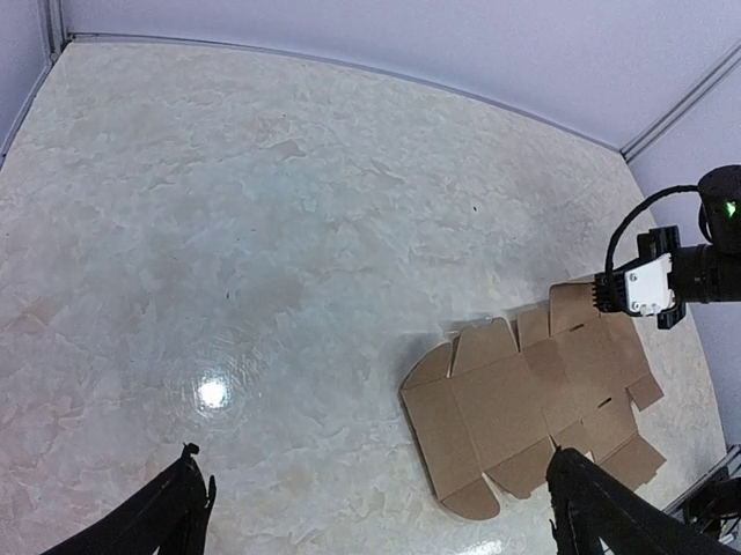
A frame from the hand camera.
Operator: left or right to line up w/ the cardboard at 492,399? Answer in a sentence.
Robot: To line up with the cardboard at 492,399, the gripper must shift right.
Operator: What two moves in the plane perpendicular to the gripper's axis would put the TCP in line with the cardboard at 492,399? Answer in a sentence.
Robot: The in-plane displacement from the gripper axis to the cardboard at 492,399 amounts to 12.2 cm to the right and 19.6 cm down.
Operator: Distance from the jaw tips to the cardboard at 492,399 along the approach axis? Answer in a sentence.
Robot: Along the gripper's pointing direction, the cardboard at 492,399 lies ahead of the fingertips by 23.4 cm.
